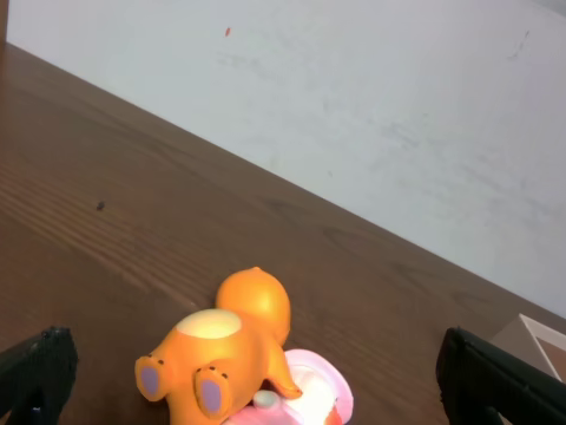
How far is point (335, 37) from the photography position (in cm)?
52.9

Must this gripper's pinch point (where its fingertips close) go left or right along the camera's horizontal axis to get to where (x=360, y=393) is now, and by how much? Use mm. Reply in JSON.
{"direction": "right", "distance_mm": 74}

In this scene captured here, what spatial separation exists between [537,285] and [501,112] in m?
0.29

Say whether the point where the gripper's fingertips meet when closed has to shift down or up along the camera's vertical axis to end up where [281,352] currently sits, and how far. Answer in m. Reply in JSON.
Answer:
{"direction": "down", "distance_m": 0.059}

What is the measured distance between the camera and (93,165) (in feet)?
1.42

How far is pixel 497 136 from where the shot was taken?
55.4cm

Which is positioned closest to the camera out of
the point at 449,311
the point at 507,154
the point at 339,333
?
the point at 339,333

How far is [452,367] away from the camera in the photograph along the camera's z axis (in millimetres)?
88

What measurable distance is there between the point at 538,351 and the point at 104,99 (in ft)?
2.06

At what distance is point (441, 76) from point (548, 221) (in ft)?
0.90

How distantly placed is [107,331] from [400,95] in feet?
1.56

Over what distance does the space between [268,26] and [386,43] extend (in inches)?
6.39

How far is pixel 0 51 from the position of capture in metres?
0.57

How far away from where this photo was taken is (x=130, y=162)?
18.64 inches

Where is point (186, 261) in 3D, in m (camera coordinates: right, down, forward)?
(-0.095, 0.048, 0.370)

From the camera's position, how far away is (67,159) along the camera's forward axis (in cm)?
42.0

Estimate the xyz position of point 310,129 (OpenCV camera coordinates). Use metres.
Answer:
(0.041, -0.127, 0.591)

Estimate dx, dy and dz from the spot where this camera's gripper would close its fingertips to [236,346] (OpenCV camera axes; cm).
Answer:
(-1.8, 4.3, 12.3)

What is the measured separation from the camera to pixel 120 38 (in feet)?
1.89

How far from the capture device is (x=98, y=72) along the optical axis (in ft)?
1.99

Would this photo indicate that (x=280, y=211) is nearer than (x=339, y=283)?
No

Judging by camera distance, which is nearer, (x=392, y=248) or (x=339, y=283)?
(x=339, y=283)

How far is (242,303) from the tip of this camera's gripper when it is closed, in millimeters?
188

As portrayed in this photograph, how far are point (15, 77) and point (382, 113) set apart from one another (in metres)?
0.54

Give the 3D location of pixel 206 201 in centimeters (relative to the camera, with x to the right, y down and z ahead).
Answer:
(-9.6, -1.4, 47.6)

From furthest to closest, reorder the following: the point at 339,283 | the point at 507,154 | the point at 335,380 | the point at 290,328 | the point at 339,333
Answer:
the point at 507,154 → the point at 339,283 → the point at 339,333 → the point at 290,328 → the point at 335,380

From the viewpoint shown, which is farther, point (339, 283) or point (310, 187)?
point (310, 187)
